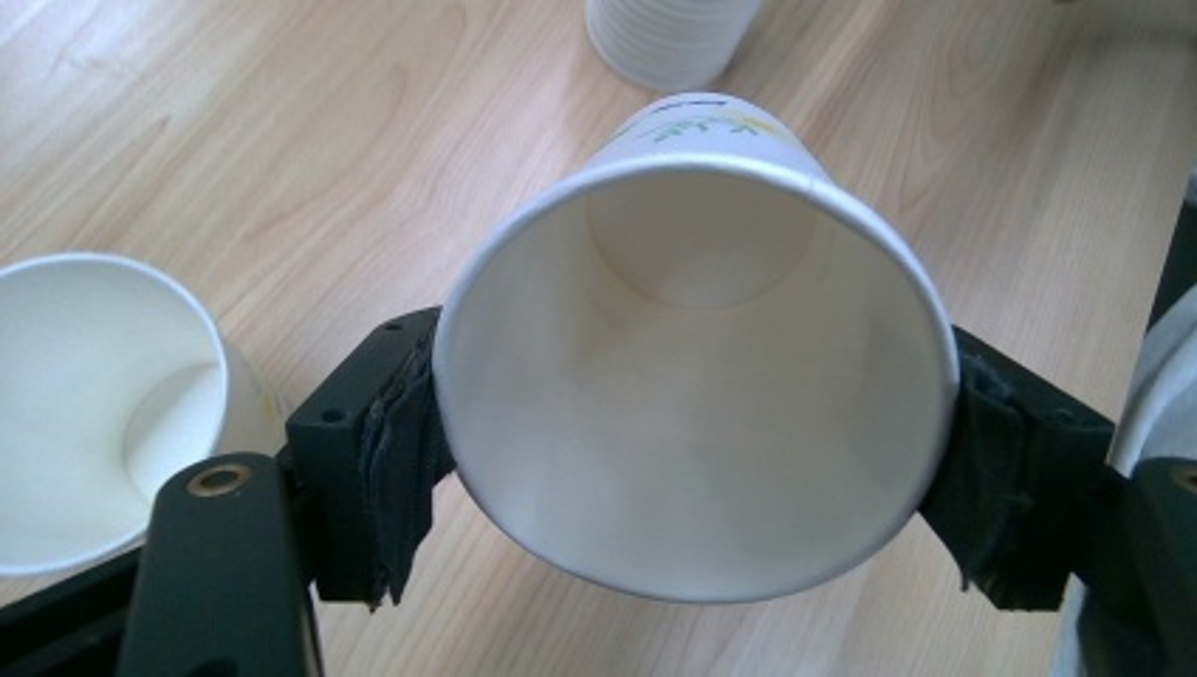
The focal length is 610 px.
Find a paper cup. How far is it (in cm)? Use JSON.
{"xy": [695, 354], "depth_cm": 13.3}
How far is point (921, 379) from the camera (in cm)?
8.1
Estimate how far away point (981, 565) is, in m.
0.072
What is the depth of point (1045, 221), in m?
0.292
